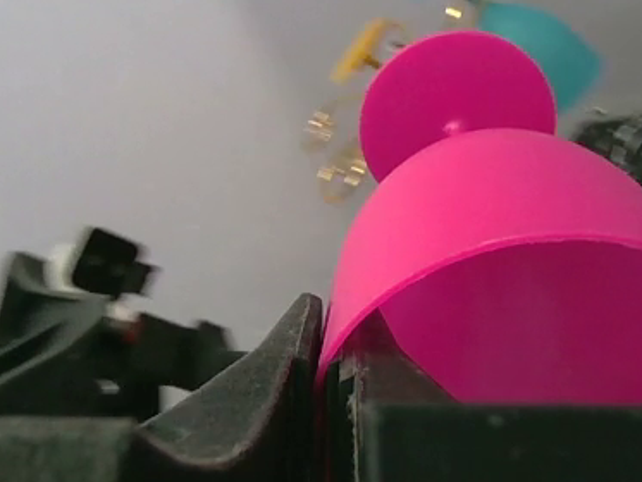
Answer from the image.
Find which of pixel [200, 35] and pixel [228, 348] lies farther from the camera.
Pixel [200, 35]
Compute the depth of pixel [308, 150] in camera coordinates.
About 31.4 inches
Say the depth of pixel [31, 47].
About 27.4 inches
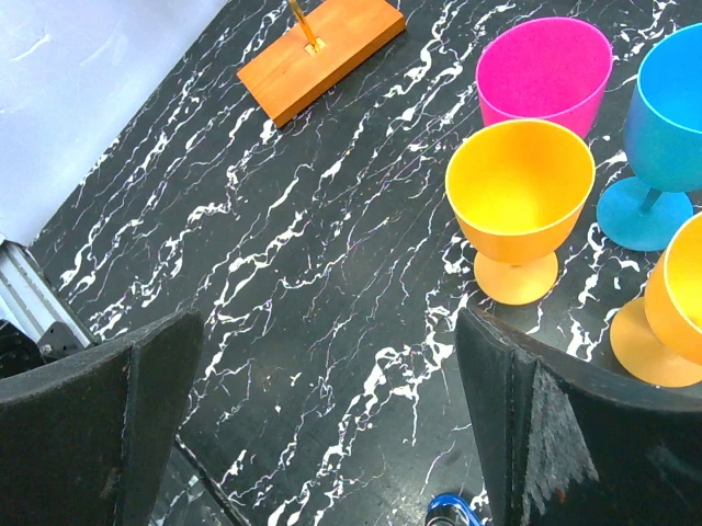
Find which of pixel [85, 413] and pixel [208, 392] lies farther from the camera.
Pixel [208, 392]
Compute the depth of pixel [270, 364] in camera coordinates.
About 18.0 inches
Say the depth of pixel [620, 248].
About 15.0 inches
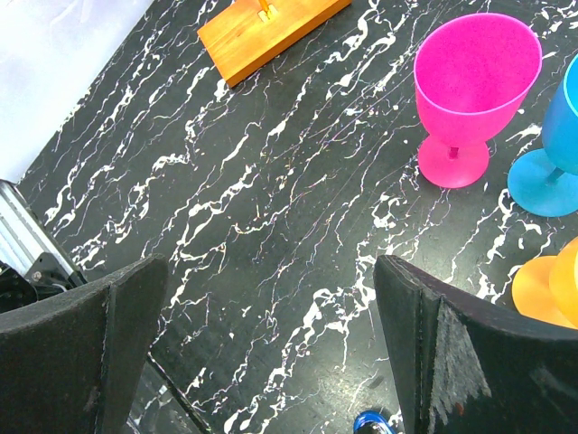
Find which of pixel [439, 329] and pixel [221, 303] lies farther from the camera.
Pixel [221, 303]
Compute the depth of pixel [110, 263] in camera coordinates.
About 20.7 inches
Say the depth of pixel [411, 53].
About 17.8 inches
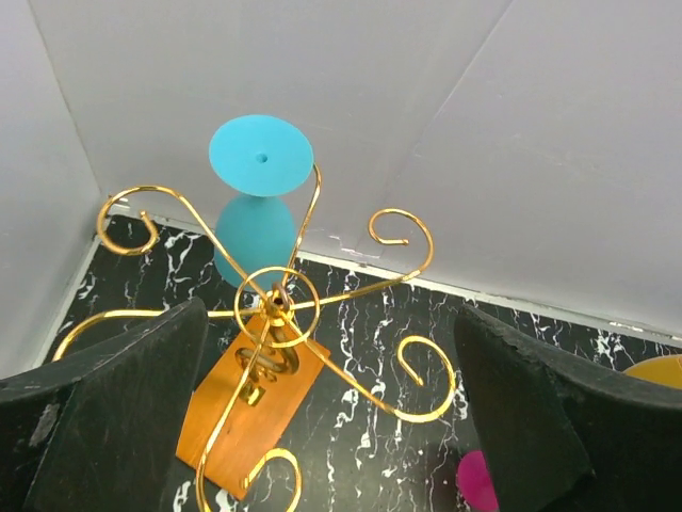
Find which of pixel [268, 68] and pixel [393, 432] lies farther from the camera.
Pixel [393, 432]
Compute the depth of pixel [173, 342] in camera coordinates.
About 4.8 inches
Say the depth of pixel [277, 435].
About 20.4 inches
